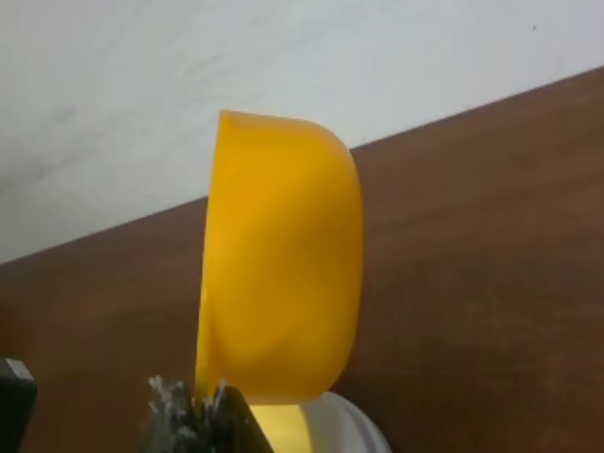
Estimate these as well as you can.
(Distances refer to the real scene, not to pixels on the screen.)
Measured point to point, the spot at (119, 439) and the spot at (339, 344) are 0.465 meters apart.
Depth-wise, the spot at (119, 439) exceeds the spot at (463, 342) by 0.123 meters.
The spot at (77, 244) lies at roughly 0.828 meters from the camera.
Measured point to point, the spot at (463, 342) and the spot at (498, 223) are 0.092 meters apart.
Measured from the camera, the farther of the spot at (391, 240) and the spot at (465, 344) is the spot at (391, 240).
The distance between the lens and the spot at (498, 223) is 0.436 meters.
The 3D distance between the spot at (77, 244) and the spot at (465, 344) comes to 0.607 meters.
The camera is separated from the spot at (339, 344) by 0.111 meters.
